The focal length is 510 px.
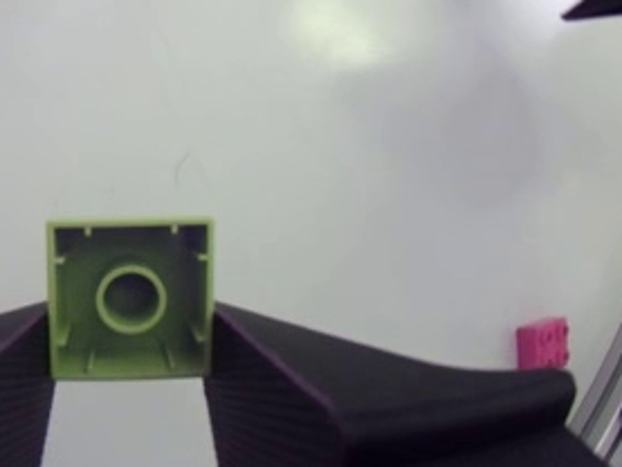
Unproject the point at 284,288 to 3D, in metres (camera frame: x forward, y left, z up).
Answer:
(0.261, 0.013, -0.028)

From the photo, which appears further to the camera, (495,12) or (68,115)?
(495,12)

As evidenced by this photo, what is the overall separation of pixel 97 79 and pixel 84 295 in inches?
7.28

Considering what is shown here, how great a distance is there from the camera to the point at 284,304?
0.260 metres

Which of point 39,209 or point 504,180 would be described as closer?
point 39,209

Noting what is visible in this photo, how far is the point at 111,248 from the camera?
0.096 metres

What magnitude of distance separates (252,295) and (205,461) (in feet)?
0.289

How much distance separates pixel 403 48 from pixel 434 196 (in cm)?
9.4

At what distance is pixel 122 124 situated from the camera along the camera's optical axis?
0.241 metres

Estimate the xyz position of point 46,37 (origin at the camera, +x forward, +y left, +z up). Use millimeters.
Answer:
(232, 138, 107)

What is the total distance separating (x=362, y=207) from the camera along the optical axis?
0.282m

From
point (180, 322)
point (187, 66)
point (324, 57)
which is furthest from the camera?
point (324, 57)

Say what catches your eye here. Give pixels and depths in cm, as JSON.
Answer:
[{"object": "lime-green duplo brick", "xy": [131, 297], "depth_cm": 9.8}, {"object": "stray brick", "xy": [542, 344], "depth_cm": 30.2}]

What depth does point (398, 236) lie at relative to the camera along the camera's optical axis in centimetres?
28.8

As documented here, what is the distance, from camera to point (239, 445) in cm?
8.0

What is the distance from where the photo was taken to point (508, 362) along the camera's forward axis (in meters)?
0.308

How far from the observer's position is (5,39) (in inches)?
8.81

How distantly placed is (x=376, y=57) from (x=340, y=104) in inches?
1.73
